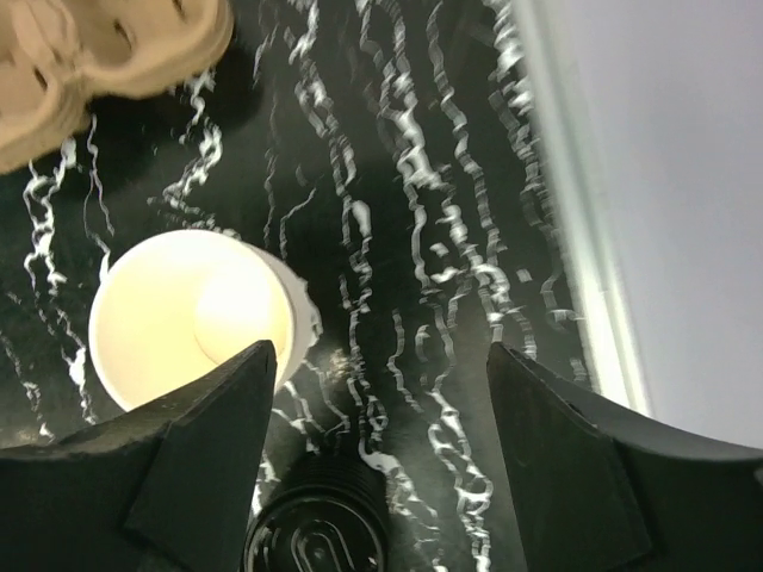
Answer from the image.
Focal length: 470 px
### my fingertips and the black lid at pixel <317, 529>, less than 40 centimeters apart?
[a] Yes
[b] No
a

